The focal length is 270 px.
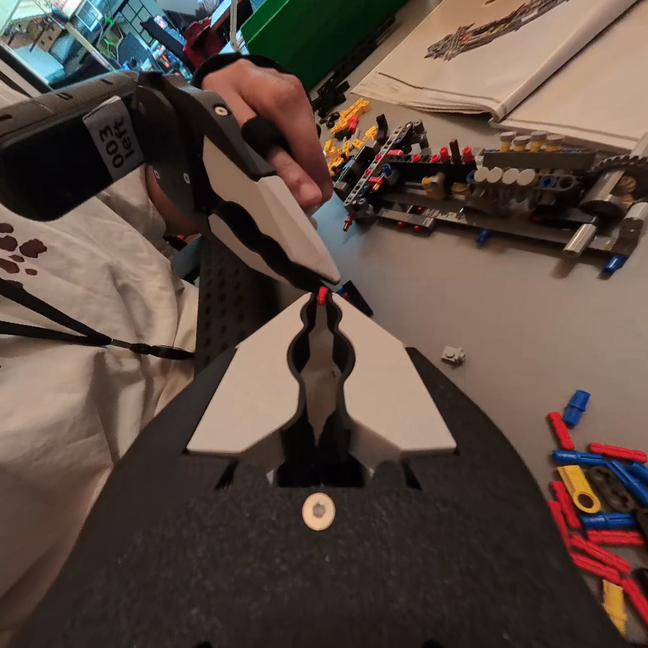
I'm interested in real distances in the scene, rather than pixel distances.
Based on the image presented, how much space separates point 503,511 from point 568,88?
0.926 feet

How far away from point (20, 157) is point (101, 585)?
17.6cm

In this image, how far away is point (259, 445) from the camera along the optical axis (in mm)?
65

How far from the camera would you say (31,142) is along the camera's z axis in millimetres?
125

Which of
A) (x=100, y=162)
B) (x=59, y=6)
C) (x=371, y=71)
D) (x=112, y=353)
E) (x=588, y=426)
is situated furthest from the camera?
(x=59, y=6)

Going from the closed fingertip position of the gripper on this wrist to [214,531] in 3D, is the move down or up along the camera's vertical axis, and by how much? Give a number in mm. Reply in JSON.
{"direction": "down", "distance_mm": 51}

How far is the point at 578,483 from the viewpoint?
0.107 metres

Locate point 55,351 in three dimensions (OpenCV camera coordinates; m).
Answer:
(-0.214, 0.022, 0.217)

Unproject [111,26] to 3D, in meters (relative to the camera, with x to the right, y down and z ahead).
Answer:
(-3.234, -4.529, 4.139)

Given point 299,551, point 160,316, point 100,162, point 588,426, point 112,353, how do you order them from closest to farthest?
point 299,551 → point 588,426 → point 100,162 → point 112,353 → point 160,316

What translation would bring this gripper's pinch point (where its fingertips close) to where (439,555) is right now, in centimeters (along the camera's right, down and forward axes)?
(2.0, 5.3, -10.8)

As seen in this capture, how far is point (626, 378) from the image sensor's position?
0.118m

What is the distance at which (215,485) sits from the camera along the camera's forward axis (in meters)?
0.057

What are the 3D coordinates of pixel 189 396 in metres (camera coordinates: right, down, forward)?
(-0.038, 0.021, 0.077)

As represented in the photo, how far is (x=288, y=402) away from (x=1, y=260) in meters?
0.283

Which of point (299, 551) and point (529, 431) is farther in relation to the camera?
point (529, 431)

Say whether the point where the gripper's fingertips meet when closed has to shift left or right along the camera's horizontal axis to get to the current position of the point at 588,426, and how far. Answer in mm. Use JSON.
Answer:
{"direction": "right", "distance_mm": 115}

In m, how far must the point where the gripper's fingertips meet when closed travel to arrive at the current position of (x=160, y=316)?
0.242

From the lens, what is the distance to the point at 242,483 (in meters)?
0.057

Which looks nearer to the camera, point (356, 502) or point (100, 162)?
point (356, 502)

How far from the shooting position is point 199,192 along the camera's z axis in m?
0.176

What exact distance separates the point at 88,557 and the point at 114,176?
20.5cm

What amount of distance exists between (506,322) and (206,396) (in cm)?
15.7

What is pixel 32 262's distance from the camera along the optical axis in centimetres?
22.3

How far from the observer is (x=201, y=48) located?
231.8 cm

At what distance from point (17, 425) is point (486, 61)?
468 millimetres

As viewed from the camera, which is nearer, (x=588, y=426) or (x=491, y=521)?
(x=491, y=521)
